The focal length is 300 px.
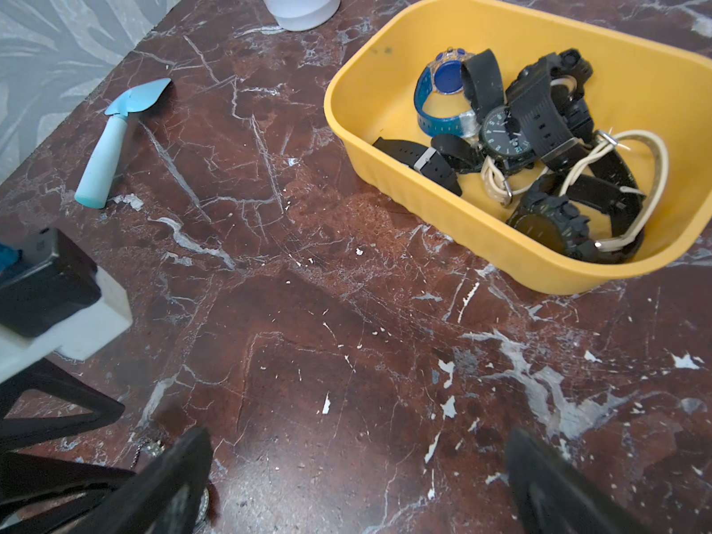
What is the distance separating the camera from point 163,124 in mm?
373

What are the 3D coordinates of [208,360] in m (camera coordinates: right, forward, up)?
(-0.119, 0.241, -0.070)

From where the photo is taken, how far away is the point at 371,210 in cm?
26.6

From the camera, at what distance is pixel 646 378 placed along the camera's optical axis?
18.3 cm

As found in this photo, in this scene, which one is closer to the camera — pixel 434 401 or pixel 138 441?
pixel 434 401

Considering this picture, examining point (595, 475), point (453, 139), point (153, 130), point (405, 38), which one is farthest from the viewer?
point (153, 130)

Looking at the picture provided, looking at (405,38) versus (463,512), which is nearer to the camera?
(463,512)

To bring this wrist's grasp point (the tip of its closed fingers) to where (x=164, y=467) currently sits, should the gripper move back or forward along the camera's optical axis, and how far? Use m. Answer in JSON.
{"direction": "back", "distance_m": 0.020}

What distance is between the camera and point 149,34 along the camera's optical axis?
1.532 ft

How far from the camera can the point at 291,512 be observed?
0.190 meters

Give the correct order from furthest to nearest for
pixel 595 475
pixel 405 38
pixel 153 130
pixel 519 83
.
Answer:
pixel 153 130, pixel 405 38, pixel 519 83, pixel 595 475

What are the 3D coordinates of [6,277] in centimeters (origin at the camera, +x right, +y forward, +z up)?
(-13.3, 11.4, -0.4)

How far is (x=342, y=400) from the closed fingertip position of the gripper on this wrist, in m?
0.122

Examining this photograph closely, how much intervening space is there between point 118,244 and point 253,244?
154 mm

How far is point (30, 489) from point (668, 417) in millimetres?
326

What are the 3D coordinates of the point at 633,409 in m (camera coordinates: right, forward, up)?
(0.165, 0.178, -0.079)

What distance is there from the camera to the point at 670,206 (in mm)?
183

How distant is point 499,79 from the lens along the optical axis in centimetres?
22.0

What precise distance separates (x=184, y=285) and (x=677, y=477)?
36.1 cm

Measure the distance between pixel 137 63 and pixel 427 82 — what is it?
1.421 feet

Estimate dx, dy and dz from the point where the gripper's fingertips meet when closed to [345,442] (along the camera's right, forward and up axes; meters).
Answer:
(-0.007, 0.106, -0.058)

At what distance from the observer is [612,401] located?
0.595 ft

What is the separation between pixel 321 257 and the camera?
258mm

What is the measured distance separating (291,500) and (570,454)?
0.173 m

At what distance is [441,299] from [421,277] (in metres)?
0.022

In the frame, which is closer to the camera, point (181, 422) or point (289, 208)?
point (181, 422)

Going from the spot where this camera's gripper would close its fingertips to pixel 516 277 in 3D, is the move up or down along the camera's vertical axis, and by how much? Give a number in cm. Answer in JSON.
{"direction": "up", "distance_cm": 4.5}
